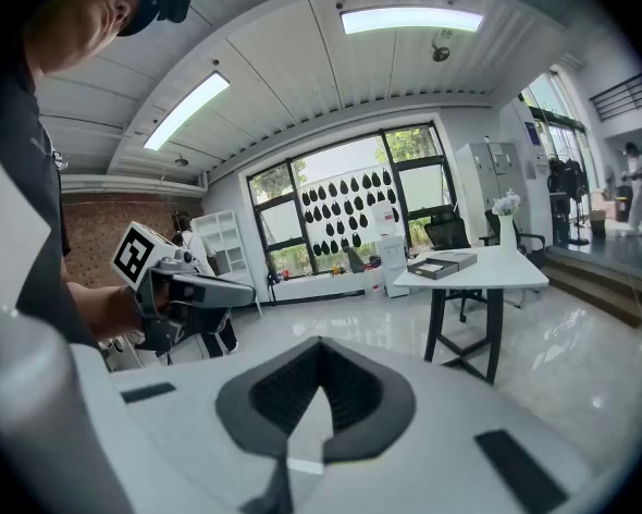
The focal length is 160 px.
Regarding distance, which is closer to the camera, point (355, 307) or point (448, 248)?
point (448, 248)

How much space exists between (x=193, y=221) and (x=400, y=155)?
12.080ft

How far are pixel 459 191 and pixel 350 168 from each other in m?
1.809

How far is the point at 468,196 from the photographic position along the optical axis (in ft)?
5.889

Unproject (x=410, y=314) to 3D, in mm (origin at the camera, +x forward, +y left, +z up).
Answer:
(1684, -1029, -658)

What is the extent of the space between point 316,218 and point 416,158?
204.5 cm

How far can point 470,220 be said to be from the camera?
1882 mm

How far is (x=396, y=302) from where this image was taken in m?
2.053

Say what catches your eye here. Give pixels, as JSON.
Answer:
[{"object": "container", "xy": [441, 267]}]

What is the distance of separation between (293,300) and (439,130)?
12.720ft

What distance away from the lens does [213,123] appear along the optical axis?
5.240 feet

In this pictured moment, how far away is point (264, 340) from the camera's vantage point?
187.9 centimetres

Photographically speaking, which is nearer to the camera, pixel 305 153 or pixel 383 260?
pixel 383 260

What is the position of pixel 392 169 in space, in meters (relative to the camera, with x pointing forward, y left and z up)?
(2.338, -1.140, 1.418)

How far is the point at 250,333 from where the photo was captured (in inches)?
82.45

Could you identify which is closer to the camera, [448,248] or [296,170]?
[448,248]

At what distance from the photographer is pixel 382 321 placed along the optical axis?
1.718m

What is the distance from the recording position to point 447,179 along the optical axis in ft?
7.059
